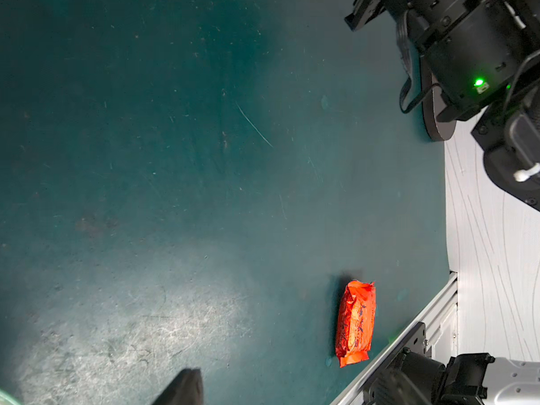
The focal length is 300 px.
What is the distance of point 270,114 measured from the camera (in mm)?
280

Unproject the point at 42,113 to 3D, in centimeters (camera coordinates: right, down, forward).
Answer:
(-12.3, -4.5, 17.5)

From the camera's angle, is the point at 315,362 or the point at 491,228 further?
the point at 491,228

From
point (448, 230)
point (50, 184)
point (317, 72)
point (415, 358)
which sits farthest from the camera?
point (448, 230)

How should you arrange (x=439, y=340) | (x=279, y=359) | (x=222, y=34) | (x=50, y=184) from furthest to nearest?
(x=439, y=340) → (x=279, y=359) → (x=222, y=34) → (x=50, y=184)

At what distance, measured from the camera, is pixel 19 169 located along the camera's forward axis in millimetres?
169

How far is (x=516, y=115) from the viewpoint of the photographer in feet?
0.566

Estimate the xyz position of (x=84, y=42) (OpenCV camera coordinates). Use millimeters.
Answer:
(-107, -87, 188)

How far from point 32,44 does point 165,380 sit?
21.1 cm

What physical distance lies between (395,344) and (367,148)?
0.964 ft

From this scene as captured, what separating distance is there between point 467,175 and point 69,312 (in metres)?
0.675

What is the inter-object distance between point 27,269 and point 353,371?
1.186ft

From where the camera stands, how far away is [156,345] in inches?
8.41

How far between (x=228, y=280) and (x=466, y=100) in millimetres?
217

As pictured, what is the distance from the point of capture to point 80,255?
7.31 inches

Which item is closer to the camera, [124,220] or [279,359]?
[124,220]

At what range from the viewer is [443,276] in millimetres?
582

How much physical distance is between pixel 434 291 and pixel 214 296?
19.24 inches

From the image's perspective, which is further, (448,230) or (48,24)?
(448,230)

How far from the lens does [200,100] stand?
23.5 centimetres

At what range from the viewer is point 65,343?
0.180 meters

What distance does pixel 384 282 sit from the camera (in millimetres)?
423

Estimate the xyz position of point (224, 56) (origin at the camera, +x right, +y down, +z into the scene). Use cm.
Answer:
(-3.5, -10.8, 24.8)
